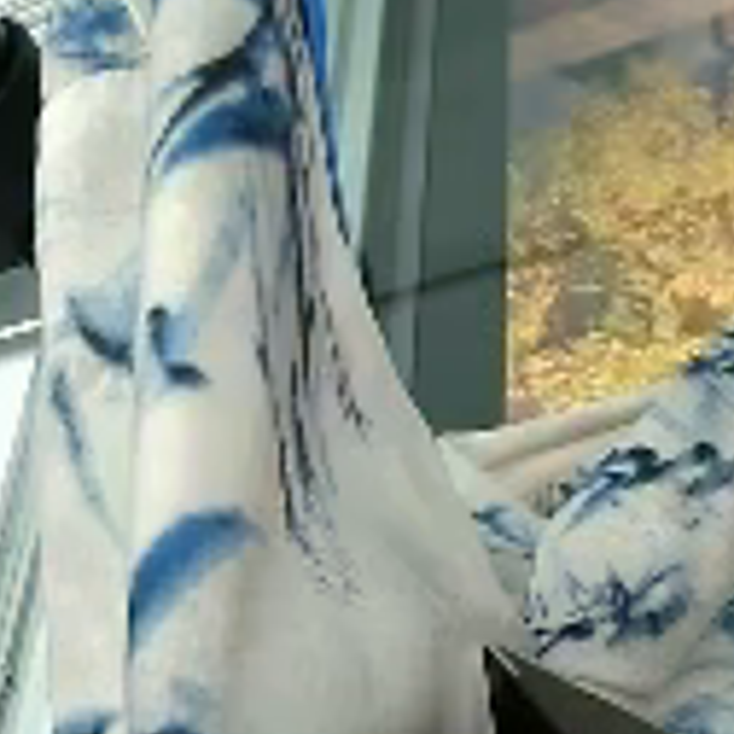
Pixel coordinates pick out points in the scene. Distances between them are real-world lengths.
Measure the straight-line distance from the spot at pixel [538, 300] to the spot at pixel [410, 148].
Answer:
12.5 cm.
Measure the straight-line distance from the spot at pixel [608, 200] to the spot at pixel [399, 96].
Answer:
14.2 cm.
Measure the straight-line distance from the spot at pixel [626, 375] to the spot at pixel [538, 317].
Answer:
4.8 cm.
Estimate the distance from the camera to the spot at pixel [538, 317].
Answer:
49.2 cm.
depth from camera for the spot at pixel [608, 200]
Answer:
51.6 cm.
how much farther is the spot at pixel [410, 148] compared to the spot at pixel [626, 375]
Answer:
13.7 cm.
